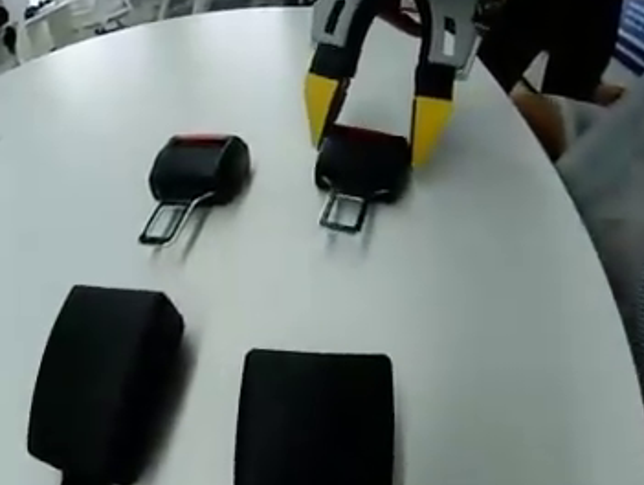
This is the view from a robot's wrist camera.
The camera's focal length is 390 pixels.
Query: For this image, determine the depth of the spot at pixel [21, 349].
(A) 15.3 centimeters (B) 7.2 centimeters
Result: A
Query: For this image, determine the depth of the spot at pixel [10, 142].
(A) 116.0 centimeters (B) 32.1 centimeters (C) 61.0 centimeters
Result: B
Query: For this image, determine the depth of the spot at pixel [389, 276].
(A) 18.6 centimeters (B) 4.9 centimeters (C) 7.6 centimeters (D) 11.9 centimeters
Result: A
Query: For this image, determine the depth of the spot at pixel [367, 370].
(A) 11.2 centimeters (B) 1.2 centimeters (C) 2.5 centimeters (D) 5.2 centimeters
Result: A
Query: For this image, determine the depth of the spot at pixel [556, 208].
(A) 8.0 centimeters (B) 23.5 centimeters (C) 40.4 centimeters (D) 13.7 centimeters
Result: B
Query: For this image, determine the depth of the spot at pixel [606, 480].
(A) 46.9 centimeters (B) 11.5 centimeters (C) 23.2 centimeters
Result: B
